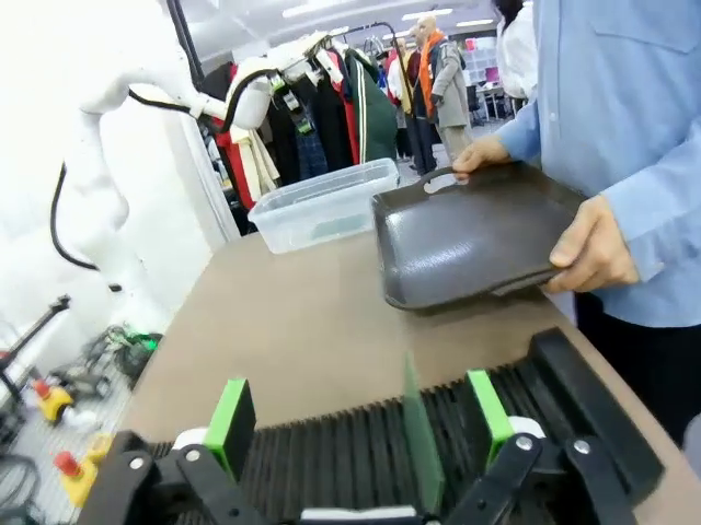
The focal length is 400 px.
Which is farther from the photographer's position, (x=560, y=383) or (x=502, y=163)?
(x=502, y=163)

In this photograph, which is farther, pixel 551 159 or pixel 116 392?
pixel 116 392

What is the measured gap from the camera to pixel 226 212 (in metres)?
2.298

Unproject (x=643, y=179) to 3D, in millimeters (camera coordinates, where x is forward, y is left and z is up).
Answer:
(270, -252, 78)

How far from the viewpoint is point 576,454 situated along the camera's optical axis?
0.287 feet

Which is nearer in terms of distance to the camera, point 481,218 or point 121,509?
point 121,509

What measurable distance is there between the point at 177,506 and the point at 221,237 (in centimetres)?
220.0

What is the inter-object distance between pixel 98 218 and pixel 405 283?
0.788m

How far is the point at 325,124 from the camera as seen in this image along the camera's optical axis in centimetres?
183.4

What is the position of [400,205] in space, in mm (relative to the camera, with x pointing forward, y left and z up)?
(678, -85, 114)

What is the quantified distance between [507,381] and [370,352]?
17.0 centimetres

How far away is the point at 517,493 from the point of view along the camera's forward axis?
80mm

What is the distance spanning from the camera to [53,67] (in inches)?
57.15

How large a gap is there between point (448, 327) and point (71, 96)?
3.085ft

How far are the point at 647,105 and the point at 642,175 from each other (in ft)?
0.278

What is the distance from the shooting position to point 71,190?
791 mm

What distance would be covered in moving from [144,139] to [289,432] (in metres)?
1.876

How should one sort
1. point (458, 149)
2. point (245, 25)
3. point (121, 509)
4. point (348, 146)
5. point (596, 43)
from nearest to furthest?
1. point (121, 509)
2. point (596, 43)
3. point (348, 146)
4. point (458, 149)
5. point (245, 25)

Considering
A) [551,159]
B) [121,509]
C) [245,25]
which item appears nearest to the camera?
[121,509]

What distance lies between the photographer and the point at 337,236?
32.34 inches

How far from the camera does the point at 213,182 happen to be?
7.173 feet

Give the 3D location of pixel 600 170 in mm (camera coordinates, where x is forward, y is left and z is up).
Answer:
(368, -275, 111)

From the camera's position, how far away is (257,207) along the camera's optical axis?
0.866 m
